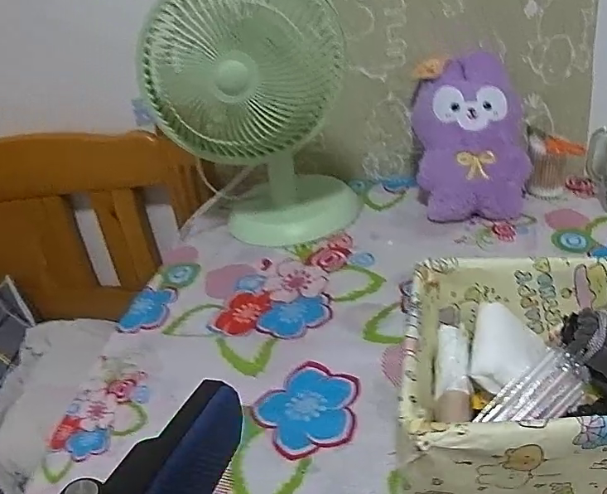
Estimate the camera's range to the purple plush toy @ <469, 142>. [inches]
roughly 22 inches
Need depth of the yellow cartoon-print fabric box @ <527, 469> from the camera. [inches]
roughly 9 inches
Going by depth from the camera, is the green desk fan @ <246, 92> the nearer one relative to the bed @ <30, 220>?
yes
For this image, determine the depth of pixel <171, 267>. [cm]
roughly 60 centimetres
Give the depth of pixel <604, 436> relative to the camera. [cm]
roughly 20 centimetres
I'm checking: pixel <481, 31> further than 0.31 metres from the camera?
yes
